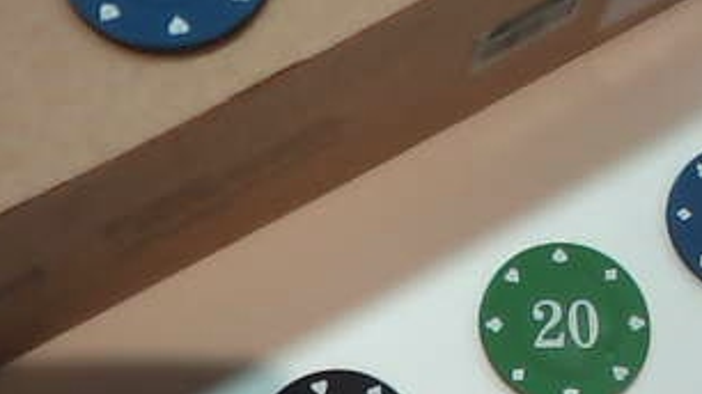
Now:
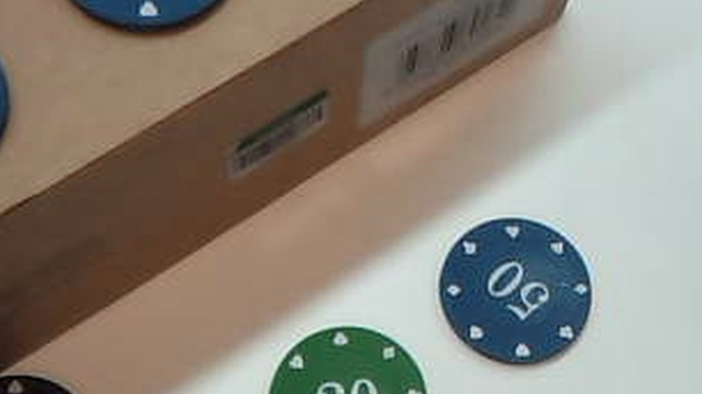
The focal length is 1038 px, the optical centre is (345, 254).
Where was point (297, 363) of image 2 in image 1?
[512, 276]
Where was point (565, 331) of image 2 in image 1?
out of view
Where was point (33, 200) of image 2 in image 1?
[300, 66]
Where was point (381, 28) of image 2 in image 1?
out of view
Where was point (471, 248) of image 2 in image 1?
out of view
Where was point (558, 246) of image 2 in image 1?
out of view
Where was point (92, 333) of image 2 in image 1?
[298, 226]
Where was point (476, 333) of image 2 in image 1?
out of view
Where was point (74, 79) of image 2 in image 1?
out of view
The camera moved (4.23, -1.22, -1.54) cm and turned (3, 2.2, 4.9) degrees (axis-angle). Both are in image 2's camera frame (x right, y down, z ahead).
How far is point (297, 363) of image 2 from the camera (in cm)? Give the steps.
Same point in image 1: (512, 276)
Lens distortion: small
With the camera's turn undone = (512, 276) rotated by (-3, -2.2, -4.9) degrees = (475, 318)
Disparity in x = 475 - 297 = 178 px
Pixels from centre = 475 - 345 = 130 px
Depth = (focal length * move right - pixels from centre * move ahead) / disparity = (1038 * 4.23 - 130 * (-1.54)) / 178 = (4390.74 - (-200.2)) / 178 = 4590.94 / 178 = 25.8 cm
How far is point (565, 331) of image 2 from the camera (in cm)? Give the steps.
Same point in image 1: out of view, so can't triangulate
Depth ≈ 26.2 cm
